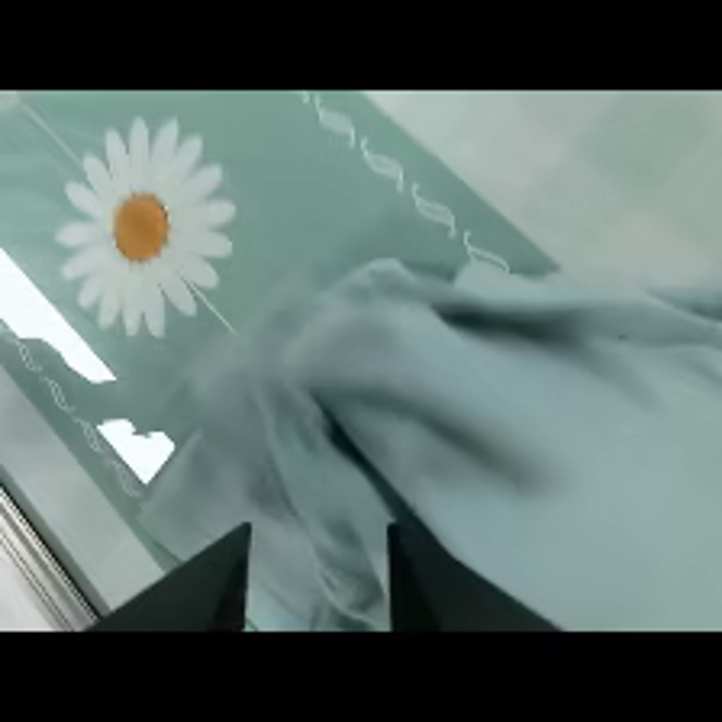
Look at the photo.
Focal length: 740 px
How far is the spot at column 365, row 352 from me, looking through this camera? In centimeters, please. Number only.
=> 37.0
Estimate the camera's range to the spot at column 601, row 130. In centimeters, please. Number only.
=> 31.9
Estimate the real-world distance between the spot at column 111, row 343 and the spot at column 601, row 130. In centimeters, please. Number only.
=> 28.5
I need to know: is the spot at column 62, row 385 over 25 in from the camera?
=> No
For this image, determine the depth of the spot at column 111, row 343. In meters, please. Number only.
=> 0.442
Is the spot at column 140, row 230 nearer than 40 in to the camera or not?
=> Yes
